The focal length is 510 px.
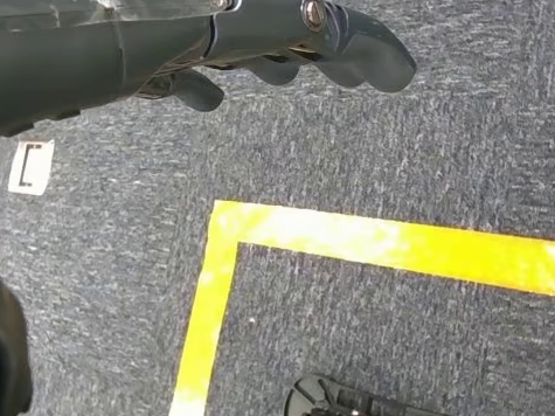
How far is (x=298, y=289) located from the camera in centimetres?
67.3

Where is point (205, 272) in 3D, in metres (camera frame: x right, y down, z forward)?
(-0.109, 0.098, 0.757)

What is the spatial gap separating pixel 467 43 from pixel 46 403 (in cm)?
88.0

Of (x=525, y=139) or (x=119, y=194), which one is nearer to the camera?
(x=525, y=139)

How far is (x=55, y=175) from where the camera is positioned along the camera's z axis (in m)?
0.975

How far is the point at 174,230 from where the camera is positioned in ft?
2.637

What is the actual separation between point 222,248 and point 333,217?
0.592ft

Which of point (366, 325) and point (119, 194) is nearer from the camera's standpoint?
point (366, 325)

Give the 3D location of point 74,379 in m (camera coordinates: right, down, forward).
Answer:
(-0.348, 0.293, 0.846)

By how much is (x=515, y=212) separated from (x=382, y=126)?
19.8cm

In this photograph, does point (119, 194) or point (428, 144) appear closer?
point (428, 144)

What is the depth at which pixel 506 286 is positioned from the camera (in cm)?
55.6

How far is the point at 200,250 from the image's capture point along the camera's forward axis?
769 millimetres

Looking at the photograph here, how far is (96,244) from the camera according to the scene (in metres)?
0.882

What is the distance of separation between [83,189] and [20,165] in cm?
21.0

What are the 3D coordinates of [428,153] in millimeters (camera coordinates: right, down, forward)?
(188, -67, 631)

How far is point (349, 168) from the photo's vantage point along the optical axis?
0.676 metres

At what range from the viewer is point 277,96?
2.486ft

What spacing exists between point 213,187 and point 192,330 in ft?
0.718

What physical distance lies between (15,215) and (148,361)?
458 mm

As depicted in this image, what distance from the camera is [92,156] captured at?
36.69 inches
